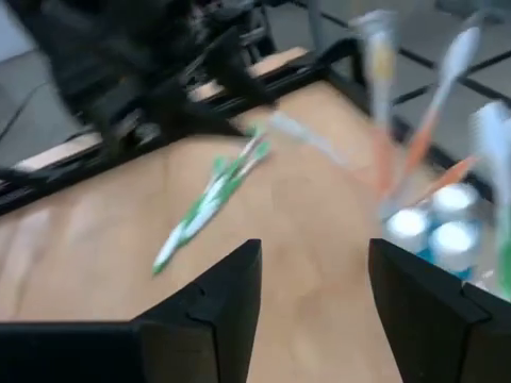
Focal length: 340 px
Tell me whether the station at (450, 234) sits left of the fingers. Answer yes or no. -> No
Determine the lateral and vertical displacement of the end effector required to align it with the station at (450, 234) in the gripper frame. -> Right: 89 mm, down: 38 mm
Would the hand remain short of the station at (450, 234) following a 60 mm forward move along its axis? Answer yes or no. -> Yes
